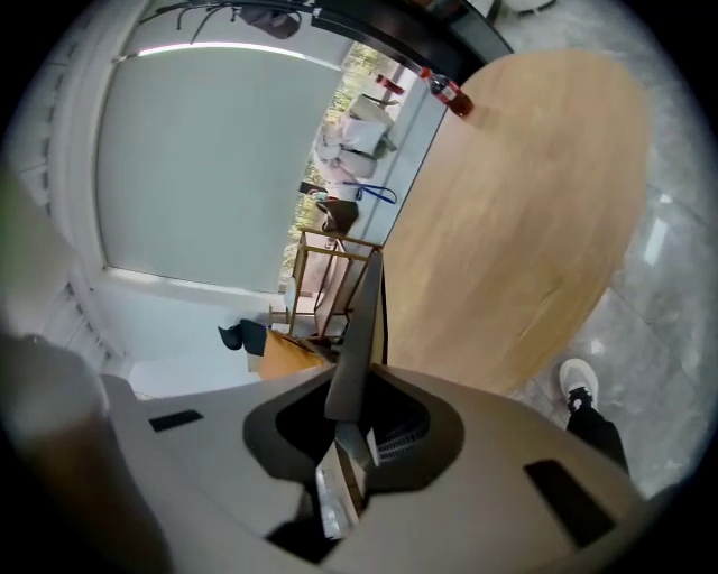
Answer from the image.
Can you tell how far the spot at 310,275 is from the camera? 129.0 centimetres
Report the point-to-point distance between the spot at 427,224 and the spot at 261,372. 95.8 centimetres
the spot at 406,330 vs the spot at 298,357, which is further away the spot at 298,357
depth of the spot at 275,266 128.6 centimetres
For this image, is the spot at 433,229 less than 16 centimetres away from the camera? no
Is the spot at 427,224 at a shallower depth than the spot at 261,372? yes
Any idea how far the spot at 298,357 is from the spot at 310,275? 77.4 centimetres
